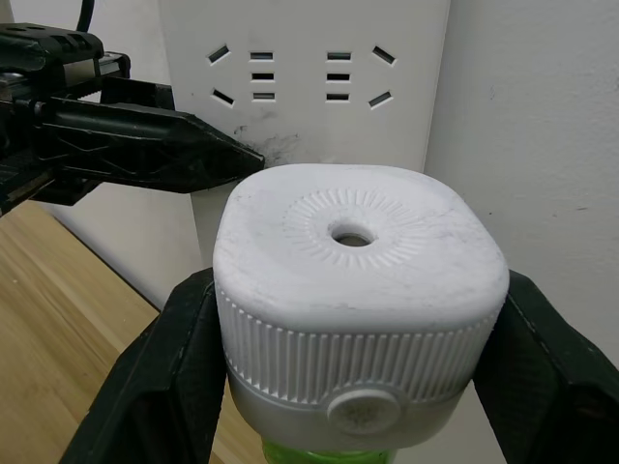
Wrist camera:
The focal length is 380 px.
### So how far away from us is the spot at pixel (207, 67) in this picture?
a. 227 millimetres
b. 64 millimetres
c. 121 millimetres
c. 121 millimetres

### How far does the spot at pixel (525, 234) lie from the point of view of this shot?
a. 287 millimetres
b. 159 millimetres
c. 88 millimetres
d. 517 millimetres
b. 159 millimetres

### farther from camera: the spot at pixel (509, 435) or the spot at pixel (229, 69)?
a. the spot at pixel (509, 435)
b. the spot at pixel (229, 69)
b. the spot at pixel (229, 69)

### What's the spatial distance between the spot at pixel (525, 234) and the spot at pixel (509, 435)?
a. 347 millimetres
b. 195 millimetres
c. 62 millimetres
d. 110 millimetres
d. 110 millimetres

### Find the distance between the spot at pixel (259, 422) and the camera.
a. 142 millimetres
b. 76 millimetres
b. 76 millimetres

